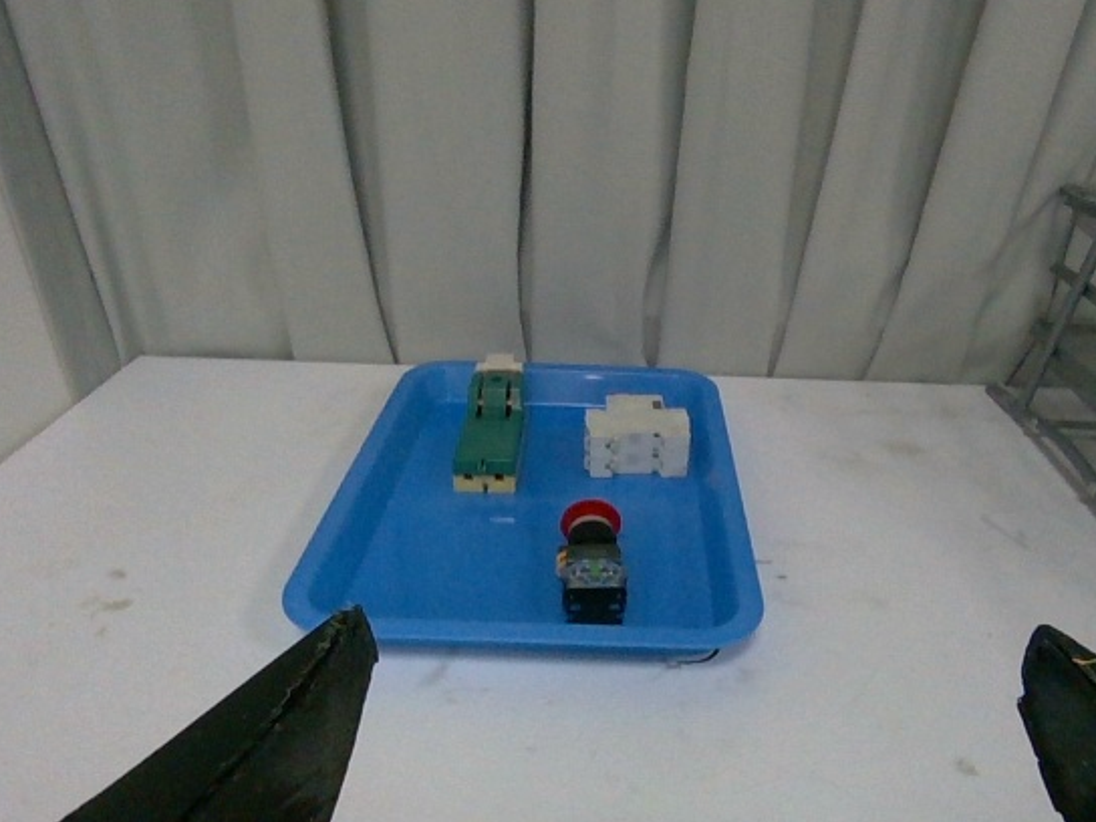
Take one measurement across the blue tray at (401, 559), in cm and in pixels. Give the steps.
Physical size ≈ 25.9 cm
Opposite edges: (336, 497), (744, 517)
Size in the image = √((744 - 336)² + (517 - 497)²) = 408 px
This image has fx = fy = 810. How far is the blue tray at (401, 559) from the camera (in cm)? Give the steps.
Depth = focal length · physical size / size in the image = 810 · 25.9 / 408 = 51.4 cm
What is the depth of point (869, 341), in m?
0.728
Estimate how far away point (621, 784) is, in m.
0.373
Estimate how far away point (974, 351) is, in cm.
72.5
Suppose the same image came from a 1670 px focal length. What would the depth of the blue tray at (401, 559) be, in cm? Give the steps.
Depth = focal length · physical size / size in the image = 1670 · 25.9 / 408 = 106.0 cm
